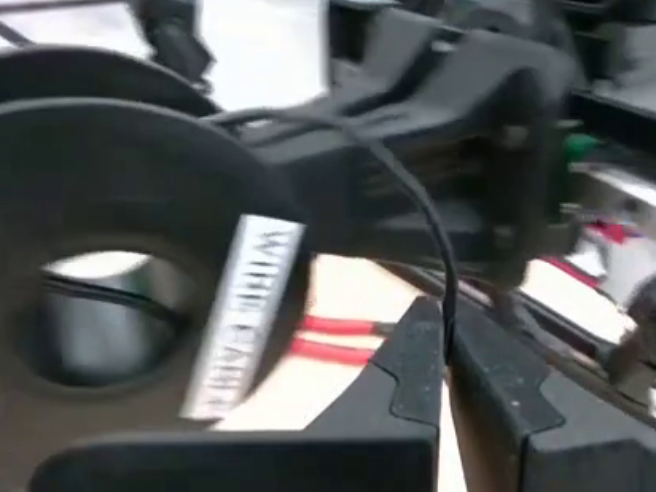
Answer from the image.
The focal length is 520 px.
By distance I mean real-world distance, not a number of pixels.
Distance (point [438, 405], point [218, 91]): 2299 mm
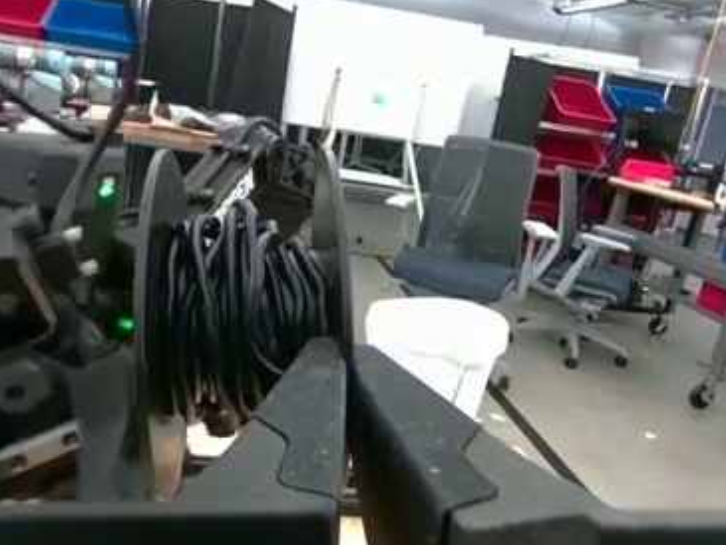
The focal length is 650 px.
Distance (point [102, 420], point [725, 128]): 5741 mm
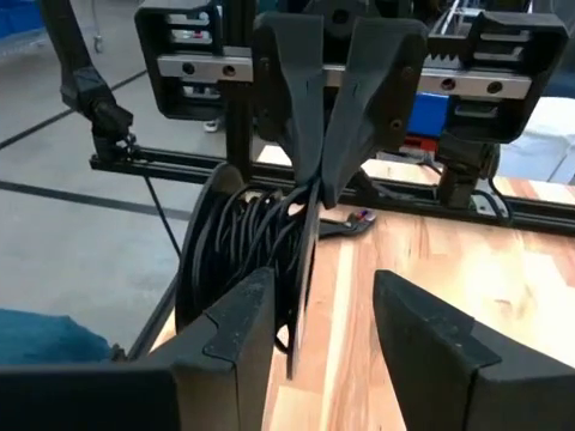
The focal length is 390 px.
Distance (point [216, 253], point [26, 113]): 3364 mm
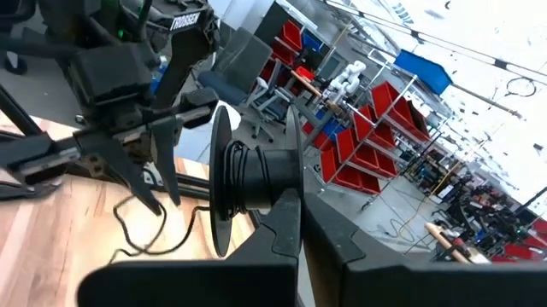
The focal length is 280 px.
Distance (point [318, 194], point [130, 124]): 3219 mm
